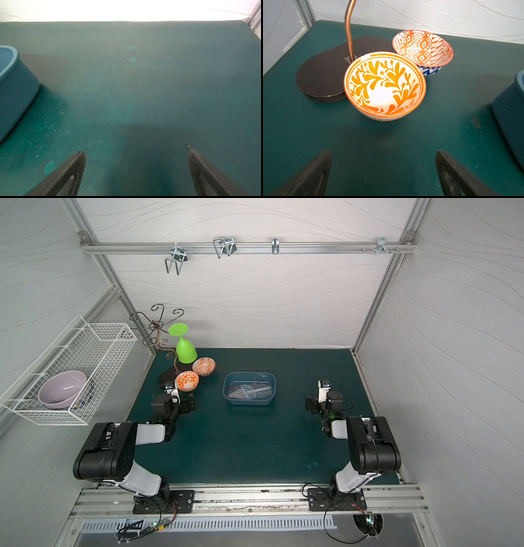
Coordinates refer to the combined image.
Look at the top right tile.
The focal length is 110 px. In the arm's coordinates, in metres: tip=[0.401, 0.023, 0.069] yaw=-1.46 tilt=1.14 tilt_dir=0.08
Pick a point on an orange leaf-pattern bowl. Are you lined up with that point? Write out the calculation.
Orange leaf-pattern bowl: at (385, 84)
Going straight down, the gripper lands at: (381, 167)
Error right in the image ≈ 0.003 m
Error up in the image ≈ 0.108 m
Image right, in the arm's axes = (cos(yaw), sin(yaw)) = (cos(-1.46), sin(-1.46)) = (0.111, -0.994)
Image up, in the arm's axes = (-sin(yaw), cos(yaw)) = (0.994, 0.111)
Move = error right × image right + error up × image up = 0.003 × (0.111, -0.994) + 0.108 × (0.994, 0.111) = (0.108, 0.009) m
Goal = tip + move = (0.401, 0.023) + (0.108, 0.009) = (0.509, 0.032) m
Length of the move = √(0.108² + 0.009²) = 0.108 m
Lined up (within 0.02 m)? 0.108 ≥ 0.02, so no
